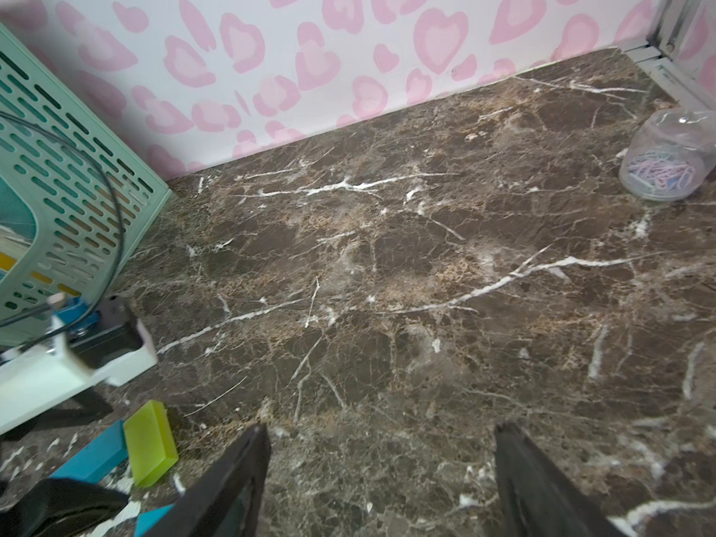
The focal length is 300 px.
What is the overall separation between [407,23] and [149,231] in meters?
0.463

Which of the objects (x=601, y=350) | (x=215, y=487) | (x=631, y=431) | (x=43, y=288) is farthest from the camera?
(x=43, y=288)

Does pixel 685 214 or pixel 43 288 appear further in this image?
pixel 43 288

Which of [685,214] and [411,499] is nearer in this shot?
[411,499]

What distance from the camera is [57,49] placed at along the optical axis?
429 mm

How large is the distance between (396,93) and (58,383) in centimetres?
48.4

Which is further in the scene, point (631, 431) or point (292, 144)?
point (292, 144)

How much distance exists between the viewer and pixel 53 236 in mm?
384

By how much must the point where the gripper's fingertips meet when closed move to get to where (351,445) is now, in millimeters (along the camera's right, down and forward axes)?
(-12, 77, 140)

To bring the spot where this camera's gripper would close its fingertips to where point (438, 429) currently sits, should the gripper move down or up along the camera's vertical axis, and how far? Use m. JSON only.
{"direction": "down", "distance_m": 0.061}

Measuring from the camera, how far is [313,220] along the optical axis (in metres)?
0.380

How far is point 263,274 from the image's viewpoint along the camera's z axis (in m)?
0.359

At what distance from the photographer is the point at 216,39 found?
41.8 centimetres

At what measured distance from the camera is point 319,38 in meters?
0.414

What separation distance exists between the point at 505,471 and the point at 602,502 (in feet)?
0.519

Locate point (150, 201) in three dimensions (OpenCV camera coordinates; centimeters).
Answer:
(-31.7, -9.6, 48.9)

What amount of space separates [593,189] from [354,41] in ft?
1.143

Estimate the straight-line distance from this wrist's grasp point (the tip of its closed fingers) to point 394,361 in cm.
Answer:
16.5

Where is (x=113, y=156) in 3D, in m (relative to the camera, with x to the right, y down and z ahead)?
(-0.334, -0.144, 0.440)

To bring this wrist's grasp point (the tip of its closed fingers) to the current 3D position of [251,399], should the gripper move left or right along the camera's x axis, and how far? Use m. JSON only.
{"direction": "left", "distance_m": 0.103}

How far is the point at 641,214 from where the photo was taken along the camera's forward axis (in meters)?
0.252

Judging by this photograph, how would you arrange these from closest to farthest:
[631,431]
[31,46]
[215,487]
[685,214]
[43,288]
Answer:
[215,487]
[631,431]
[685,214]
[43,288]
[31,46]

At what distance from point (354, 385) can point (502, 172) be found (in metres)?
0.263

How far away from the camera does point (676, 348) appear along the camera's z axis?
0.644 feet

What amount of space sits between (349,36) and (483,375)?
0.427 meters

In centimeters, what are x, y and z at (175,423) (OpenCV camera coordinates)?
(-16.9, 13.5, 29.5)

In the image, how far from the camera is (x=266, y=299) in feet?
1.103
